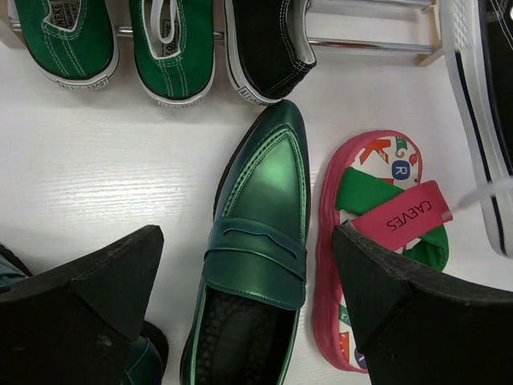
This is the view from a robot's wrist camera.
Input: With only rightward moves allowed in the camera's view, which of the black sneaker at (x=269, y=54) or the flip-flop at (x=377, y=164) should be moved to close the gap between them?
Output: the black sneaker
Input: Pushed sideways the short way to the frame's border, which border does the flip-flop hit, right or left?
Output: right
